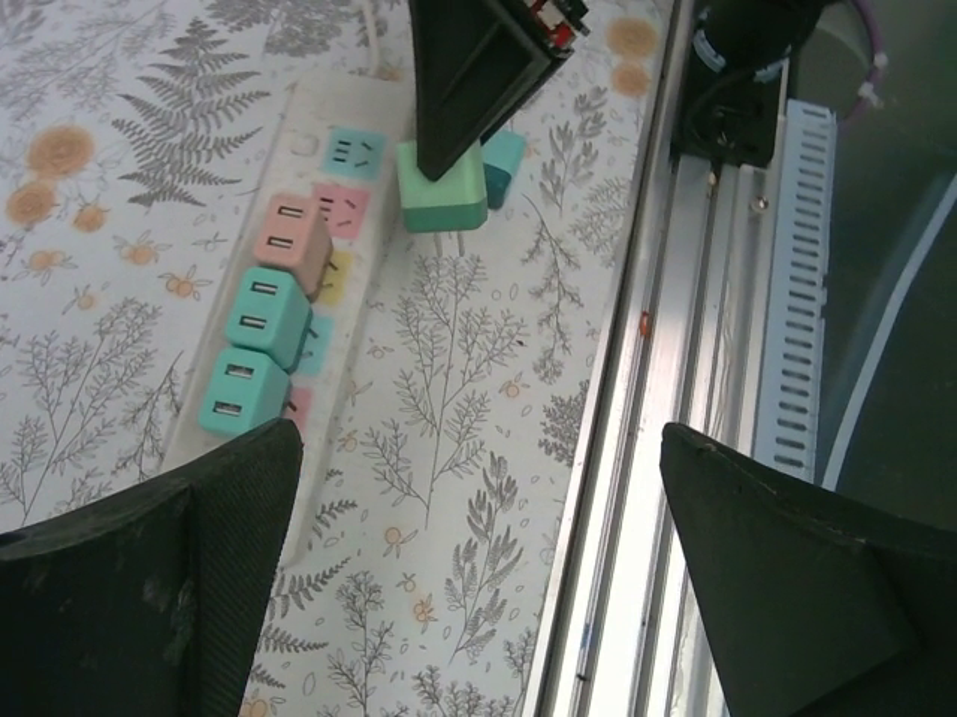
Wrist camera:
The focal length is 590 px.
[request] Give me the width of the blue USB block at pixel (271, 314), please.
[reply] ~38 mm.
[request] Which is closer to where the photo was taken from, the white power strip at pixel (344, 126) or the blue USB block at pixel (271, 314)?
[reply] The blue USB block.
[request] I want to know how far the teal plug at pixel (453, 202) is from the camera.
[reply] ~294 mm.
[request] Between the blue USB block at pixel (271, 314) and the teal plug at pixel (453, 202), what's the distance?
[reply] ~105 mm.
